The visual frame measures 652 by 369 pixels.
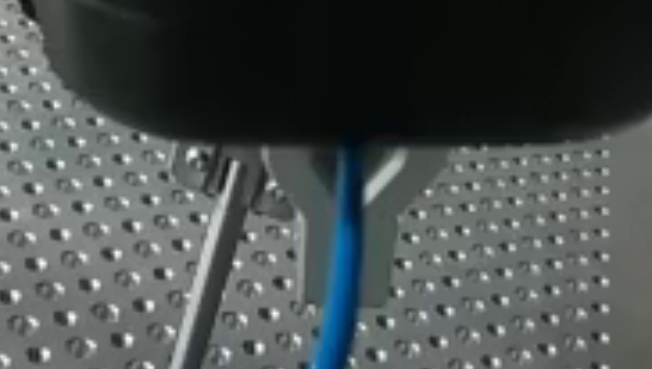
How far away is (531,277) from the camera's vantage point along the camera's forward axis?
1.466ft

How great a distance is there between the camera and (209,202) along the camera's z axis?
0.426 m

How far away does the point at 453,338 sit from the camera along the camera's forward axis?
1.305 feet

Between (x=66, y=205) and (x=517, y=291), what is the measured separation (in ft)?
0.591

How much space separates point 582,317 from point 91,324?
0.197m

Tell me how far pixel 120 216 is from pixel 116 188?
0.020 m

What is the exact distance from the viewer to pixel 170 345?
1.151 ft

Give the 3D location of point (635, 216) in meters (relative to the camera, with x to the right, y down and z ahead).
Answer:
(0.144, 0.015, 0.516)

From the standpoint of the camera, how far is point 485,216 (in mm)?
477

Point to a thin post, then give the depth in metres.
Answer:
(195, 352), 0.273 metres

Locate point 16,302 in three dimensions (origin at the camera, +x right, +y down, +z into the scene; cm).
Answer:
(-10.1, 3.8, 34.8)

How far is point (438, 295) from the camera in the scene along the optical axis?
41.7cm

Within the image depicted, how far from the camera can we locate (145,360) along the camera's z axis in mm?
342

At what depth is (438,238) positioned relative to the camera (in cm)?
45.5
